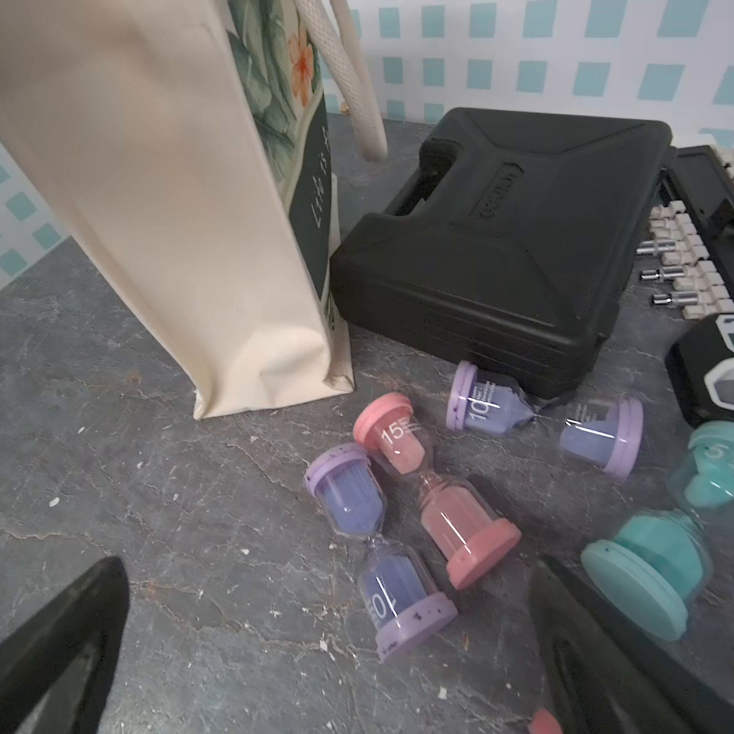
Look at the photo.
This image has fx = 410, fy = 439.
**After a horizontal flip of this frame, like a selfie preview, where would the black case @ (483, 273) appear: right or left?**
left

**To move the cream canvas bag @ (153, 108) toward the middle of the image, do I slide it left or right?**
right

